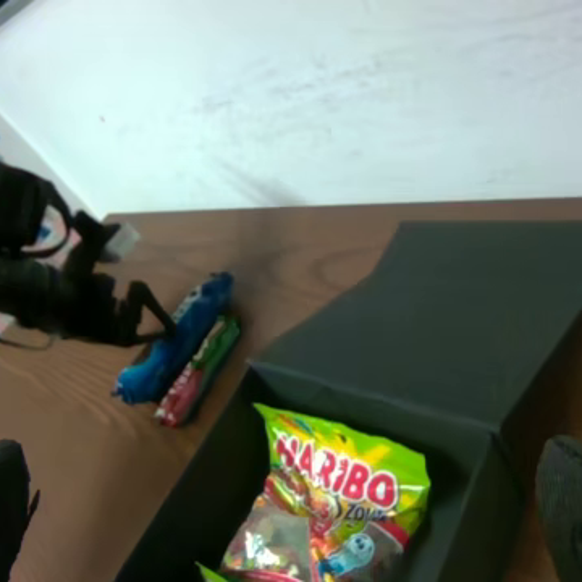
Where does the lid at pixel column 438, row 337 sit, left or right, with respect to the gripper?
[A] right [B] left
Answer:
A
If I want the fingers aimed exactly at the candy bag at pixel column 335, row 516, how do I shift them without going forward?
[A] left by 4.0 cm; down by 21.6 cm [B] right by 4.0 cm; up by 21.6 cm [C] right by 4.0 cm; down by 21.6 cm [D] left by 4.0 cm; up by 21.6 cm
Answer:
C
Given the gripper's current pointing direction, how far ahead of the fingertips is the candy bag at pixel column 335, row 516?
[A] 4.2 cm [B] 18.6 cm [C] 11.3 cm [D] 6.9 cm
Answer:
B
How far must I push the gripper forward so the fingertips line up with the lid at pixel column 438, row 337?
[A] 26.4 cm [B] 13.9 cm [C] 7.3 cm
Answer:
A
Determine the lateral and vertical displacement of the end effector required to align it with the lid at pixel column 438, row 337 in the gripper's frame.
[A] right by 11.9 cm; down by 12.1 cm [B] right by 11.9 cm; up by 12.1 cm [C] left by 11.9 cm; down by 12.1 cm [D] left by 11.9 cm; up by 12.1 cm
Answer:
A
